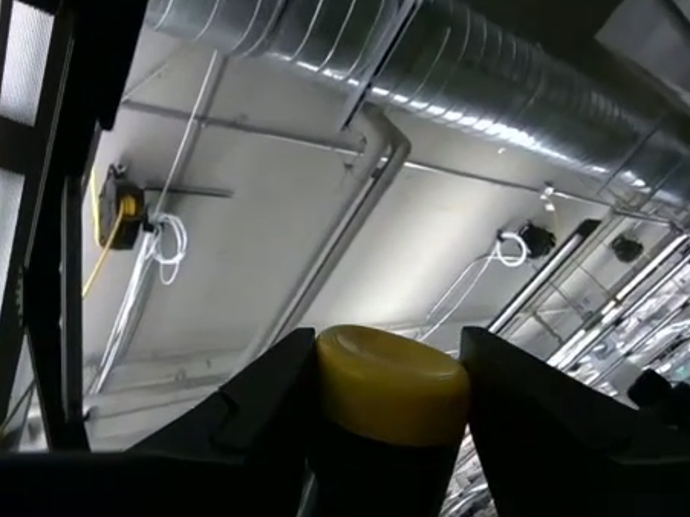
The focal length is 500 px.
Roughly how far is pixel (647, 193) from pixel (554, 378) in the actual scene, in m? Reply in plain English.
About 4.42 meters.
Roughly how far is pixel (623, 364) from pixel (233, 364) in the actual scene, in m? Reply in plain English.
About 4.25 meters.
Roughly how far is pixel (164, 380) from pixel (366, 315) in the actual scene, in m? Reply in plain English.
About 1.48 meters.
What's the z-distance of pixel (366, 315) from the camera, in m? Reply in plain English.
Estimated at 3.74 meters.
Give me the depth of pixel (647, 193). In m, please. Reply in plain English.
Roughly 3.81 meters.
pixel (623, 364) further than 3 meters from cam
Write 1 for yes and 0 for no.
1
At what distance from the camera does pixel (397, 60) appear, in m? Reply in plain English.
The depth is 1.81 meters.
